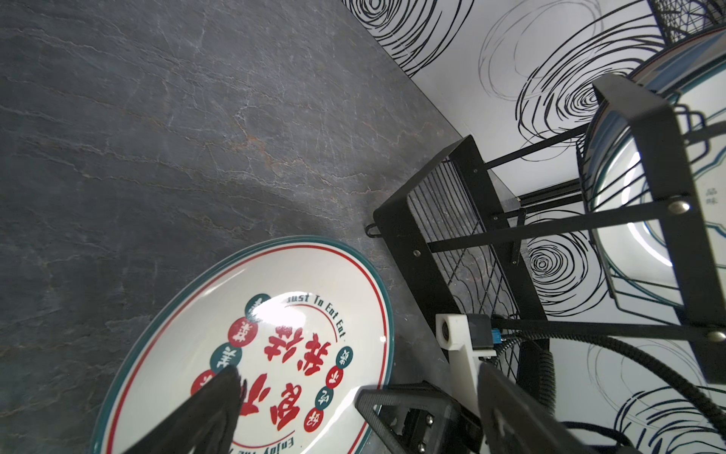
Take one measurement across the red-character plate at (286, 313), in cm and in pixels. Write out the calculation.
Actual size ≈ 19.6 cm
Edges: (135, 345), (392, 345)
Size in pixels = 392 - 135 = 257 px
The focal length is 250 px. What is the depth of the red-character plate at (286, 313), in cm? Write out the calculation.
Distance = focal length * actual size / size in pixels = 250 * 19.6 / 257 = 19.1 cm
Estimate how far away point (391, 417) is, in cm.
23.2
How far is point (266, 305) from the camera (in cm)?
17.3
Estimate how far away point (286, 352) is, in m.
0.191
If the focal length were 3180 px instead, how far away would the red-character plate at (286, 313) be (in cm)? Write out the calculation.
Distance = focal length * actual size / size in pixels = 3180 * 19.6 / 257 = 242.5 cm
